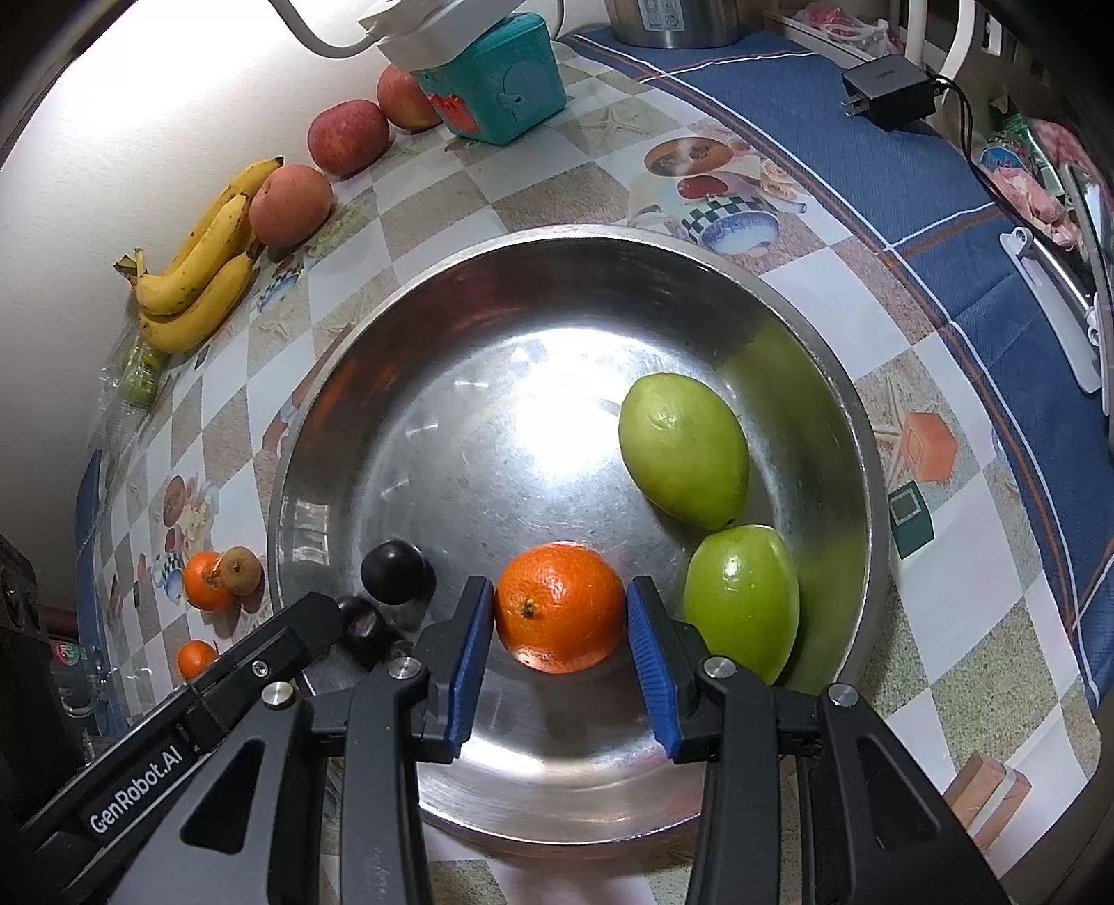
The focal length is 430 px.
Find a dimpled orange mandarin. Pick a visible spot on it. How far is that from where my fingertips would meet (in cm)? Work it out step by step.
Where the fingertips would meet: at (558, 596), depth ≈ 12.9 cm
Dimpled orange mandarin: at (560, 606), depth ≈ 11.1 cm
Forward = object depth - fingertip depth = 11.1 - 12.9 = -1.8 cm
Right of the fingertips ≈ 0.0 cm
Down from the fingertips ≈ -0.2 cm
Straight-line distance = sqrt(forward^2 + right^2 + down^2) = sqrt((-1.8)^2 + 0.0^2 + (-0.2)^2) = 1.8 cm
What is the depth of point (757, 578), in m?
0.105
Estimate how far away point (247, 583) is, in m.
0.184
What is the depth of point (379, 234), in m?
0.229
